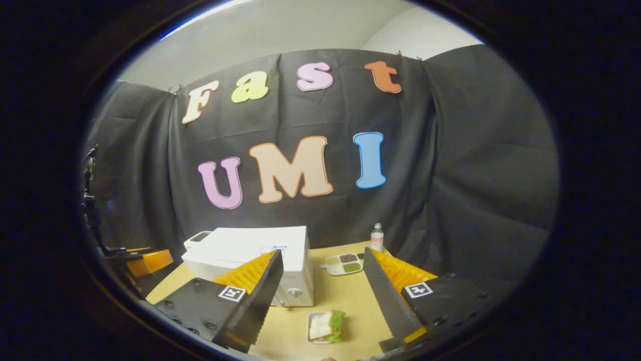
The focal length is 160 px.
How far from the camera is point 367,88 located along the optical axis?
65.5cm

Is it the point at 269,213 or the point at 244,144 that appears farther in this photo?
the point at 269,213

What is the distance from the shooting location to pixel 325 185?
73.2 cm

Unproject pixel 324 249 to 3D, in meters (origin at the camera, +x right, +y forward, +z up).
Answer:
(0.025, 0.791, -0.395)

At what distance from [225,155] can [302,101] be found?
1.542 ft

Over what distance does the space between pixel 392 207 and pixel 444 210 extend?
12.74 inches

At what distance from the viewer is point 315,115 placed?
667mm

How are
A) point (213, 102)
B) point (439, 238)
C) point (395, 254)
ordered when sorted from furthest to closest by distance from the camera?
point (395, 254) > point (439, 238) > point (213, 102)

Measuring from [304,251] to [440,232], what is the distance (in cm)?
78.7

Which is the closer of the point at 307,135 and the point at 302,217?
the point at 307,135

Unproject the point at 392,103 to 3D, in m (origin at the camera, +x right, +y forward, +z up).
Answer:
(0.385, 0.679, 0.487)

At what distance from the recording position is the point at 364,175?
0.74 metres

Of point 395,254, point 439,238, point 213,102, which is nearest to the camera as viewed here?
point 213,102

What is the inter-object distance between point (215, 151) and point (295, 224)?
1.885ft

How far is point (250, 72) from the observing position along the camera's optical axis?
1.923ft

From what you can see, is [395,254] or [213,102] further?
[395,254]

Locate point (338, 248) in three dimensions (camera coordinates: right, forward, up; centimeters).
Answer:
(10.1, 78.2, -38.9)

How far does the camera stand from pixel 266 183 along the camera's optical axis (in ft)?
2.33

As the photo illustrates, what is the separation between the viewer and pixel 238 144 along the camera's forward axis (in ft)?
2.17

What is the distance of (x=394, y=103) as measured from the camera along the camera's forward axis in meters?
0.68

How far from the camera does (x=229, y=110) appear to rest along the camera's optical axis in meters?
0.62

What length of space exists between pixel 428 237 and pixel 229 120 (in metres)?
1.35

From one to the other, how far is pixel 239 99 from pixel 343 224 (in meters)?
0.90
